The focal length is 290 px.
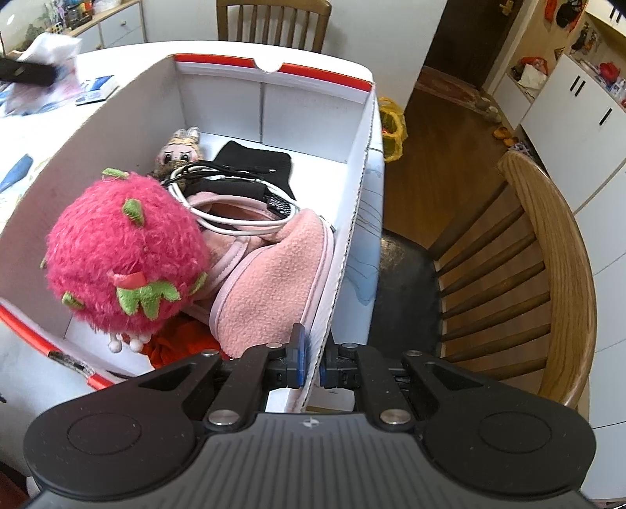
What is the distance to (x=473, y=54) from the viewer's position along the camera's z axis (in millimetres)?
1954

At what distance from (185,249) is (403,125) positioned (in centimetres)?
132.5

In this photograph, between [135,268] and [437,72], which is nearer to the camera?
[135,268]

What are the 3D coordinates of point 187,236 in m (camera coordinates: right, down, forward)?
(-0.060, -0.011, 0.131)

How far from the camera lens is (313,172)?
0.296 metres

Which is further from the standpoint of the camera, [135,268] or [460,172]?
[460,172]

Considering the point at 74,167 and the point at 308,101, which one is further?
the point at 308,101

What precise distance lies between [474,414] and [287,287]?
0.123m

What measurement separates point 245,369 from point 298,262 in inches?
3.76

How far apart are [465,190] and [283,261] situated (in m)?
1.638

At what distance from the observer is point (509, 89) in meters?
1.872

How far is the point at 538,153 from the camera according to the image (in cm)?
158.6

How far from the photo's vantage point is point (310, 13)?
799mm

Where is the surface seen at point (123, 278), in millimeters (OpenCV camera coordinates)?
(-79, 8, 103)

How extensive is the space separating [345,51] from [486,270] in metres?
1.049

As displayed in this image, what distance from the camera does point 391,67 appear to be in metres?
1.033

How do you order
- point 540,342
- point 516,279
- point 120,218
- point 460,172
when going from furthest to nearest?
point 460,172, point 540,342, point 516,279, point 120,218

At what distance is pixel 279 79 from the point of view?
0.744 ft

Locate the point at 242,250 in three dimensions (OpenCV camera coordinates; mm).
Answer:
(-43, -6, 173)

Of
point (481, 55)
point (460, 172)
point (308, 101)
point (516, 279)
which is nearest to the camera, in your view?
point (308, 101)

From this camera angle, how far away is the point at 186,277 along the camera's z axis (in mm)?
130

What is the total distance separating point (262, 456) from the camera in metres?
0.044

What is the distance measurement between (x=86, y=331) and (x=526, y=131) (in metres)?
2.675
